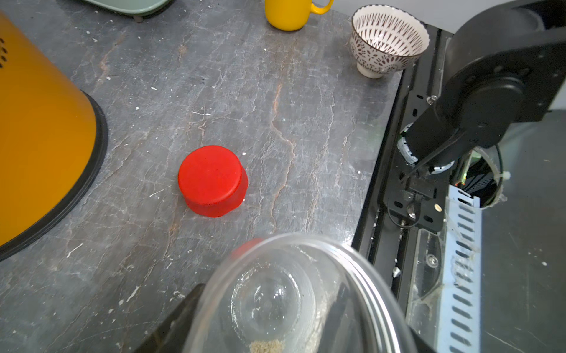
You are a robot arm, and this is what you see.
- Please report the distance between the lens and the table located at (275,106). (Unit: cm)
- 28.7 cm.
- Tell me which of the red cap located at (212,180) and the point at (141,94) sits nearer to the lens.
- The red cap located at (212,180).
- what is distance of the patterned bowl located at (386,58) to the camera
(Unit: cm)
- 26.5 cm.
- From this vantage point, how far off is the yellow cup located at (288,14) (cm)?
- 33.0 cm.
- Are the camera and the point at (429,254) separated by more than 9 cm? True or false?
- True.
